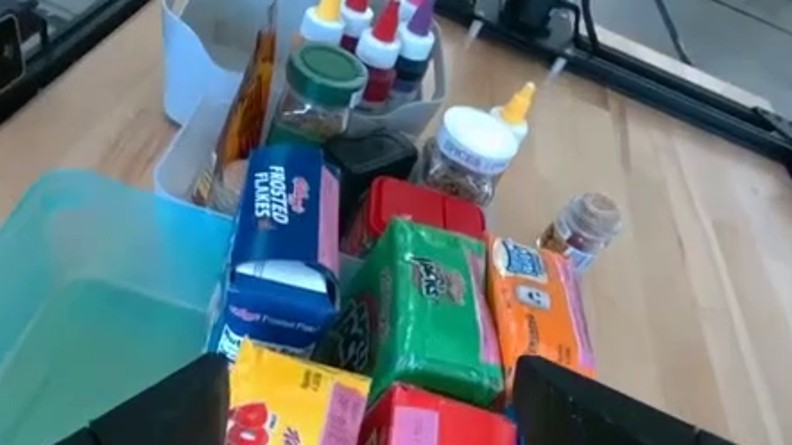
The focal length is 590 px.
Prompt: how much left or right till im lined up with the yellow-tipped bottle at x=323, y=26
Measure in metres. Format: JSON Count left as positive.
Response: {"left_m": 0.012}

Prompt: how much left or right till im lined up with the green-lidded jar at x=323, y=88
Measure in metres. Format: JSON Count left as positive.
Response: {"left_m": 0.011}

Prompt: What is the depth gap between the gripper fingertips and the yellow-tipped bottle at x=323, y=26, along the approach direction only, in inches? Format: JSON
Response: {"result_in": 12.0}

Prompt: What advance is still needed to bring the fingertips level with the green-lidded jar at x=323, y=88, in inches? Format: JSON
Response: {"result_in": 9.1}

